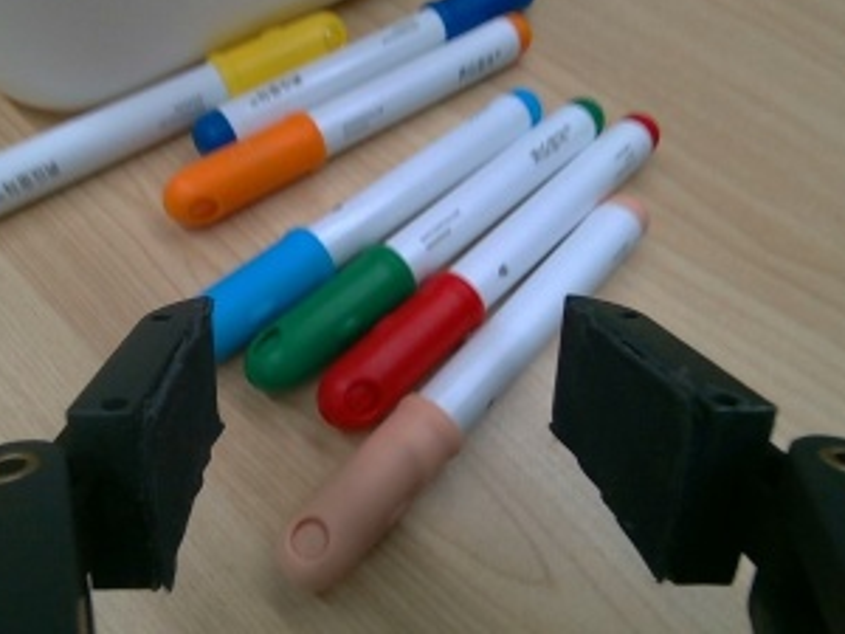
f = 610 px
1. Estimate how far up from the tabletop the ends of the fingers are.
about 0.045 m
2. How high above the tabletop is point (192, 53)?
about 0.017 m
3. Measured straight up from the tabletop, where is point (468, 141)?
about 0.015 m
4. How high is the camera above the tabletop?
about 0.147 m
